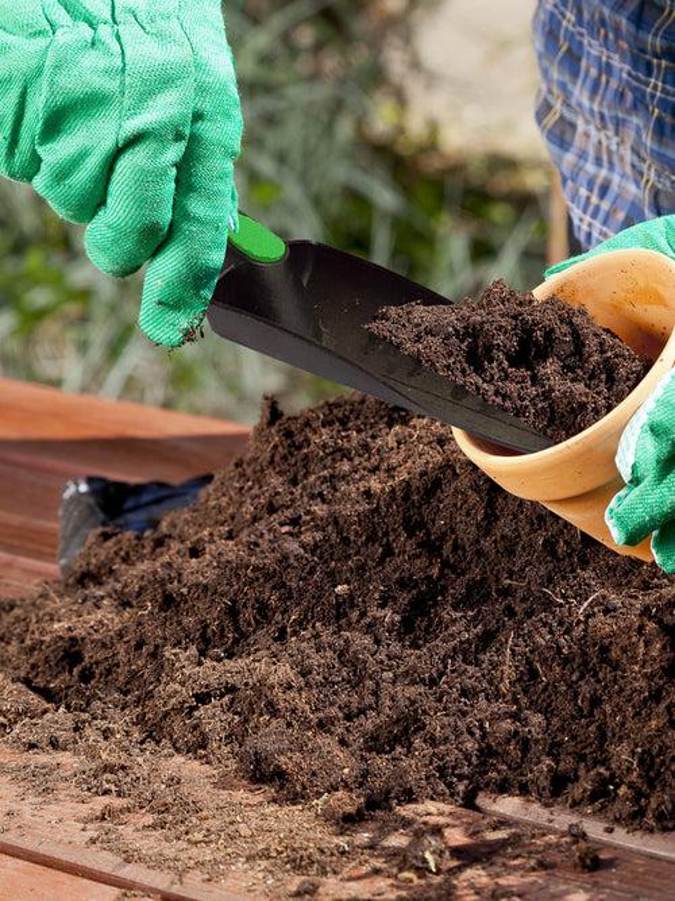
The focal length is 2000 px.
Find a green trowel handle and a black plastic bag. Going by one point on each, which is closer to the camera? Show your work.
Green trowel handle: at (257, 242), depth ≈ 97.0 cm
Black plastic bag: at (116, 508), depth ≈ 122.4 cm
Depths: 97.0 < 122.4
Closer to the camera: green trowel handle
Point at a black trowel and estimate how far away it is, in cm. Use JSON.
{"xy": [335, 334], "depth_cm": 95.7}
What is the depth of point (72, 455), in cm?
137.8
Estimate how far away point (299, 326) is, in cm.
94.3
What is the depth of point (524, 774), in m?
0.934
